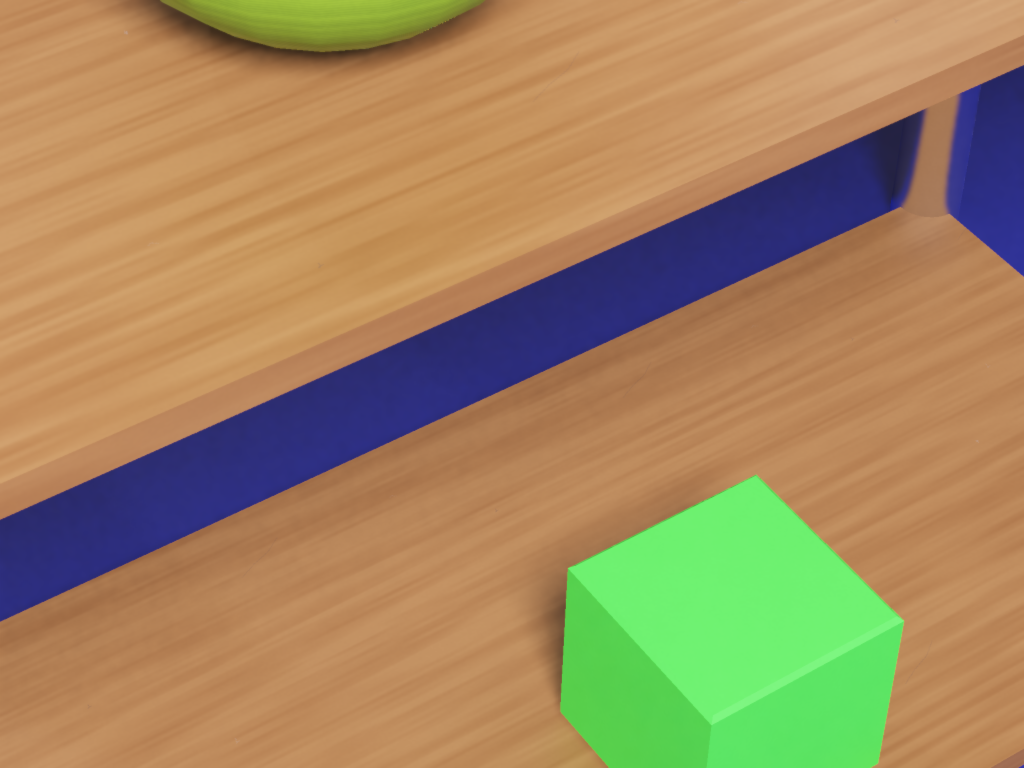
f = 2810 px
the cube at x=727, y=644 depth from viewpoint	22.1 inches
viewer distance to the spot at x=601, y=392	26.8 inches
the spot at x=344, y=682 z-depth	24.2 inches
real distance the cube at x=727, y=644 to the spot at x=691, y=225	7.8 inches
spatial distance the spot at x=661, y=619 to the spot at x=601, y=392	4.9 inches
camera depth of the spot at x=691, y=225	28.9 inches
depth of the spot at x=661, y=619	22.3 inches
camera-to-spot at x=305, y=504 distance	25.7 inches
